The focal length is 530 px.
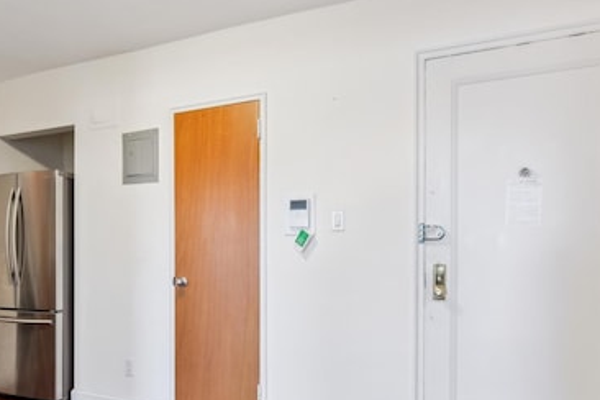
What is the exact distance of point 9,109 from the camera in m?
3.92

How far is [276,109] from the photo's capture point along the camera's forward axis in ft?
10.2

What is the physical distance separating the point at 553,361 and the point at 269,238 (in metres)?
1.49

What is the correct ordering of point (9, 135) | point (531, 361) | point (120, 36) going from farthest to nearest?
point (9, 135) > point (120, 36) > point (531, 361)

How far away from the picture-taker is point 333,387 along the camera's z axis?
2.84 meters

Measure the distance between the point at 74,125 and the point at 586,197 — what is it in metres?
3.07

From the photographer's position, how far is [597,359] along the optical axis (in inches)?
98.6

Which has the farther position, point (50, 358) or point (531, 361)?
point (50, 358)

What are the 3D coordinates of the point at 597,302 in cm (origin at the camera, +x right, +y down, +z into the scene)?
(128, 46, 253)

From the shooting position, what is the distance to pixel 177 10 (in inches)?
118

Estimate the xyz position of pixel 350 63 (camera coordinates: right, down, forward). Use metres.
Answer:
(0.24, -0.71, 3.01)

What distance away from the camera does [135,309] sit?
10.9 feet

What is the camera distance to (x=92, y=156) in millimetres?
3561

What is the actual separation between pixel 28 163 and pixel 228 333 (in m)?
2.49

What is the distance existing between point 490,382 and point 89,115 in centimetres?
294

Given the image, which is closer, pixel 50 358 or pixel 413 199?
pixel 413 199

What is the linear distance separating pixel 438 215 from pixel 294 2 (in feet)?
4.47

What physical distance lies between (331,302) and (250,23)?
1.68 meters

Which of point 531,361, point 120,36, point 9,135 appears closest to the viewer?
point 531,361

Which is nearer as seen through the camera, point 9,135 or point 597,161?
point 597,161

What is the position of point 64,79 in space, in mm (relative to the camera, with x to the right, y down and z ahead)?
(-1688, -864, 3716)

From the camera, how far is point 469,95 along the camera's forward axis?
2801 mm

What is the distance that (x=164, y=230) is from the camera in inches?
130
